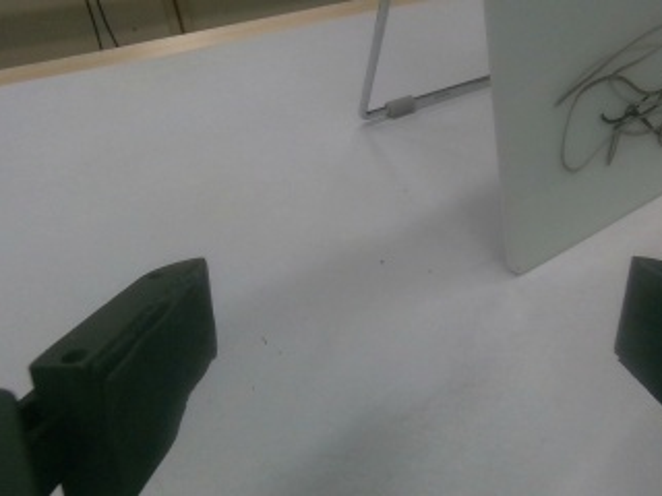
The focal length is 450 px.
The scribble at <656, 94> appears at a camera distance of 19 cm.
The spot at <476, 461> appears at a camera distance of 13 cm.
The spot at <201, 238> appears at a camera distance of 21 cm.
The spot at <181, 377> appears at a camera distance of 8 cm.
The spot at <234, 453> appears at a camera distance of 14 cm.
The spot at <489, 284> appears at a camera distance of 18 cm.
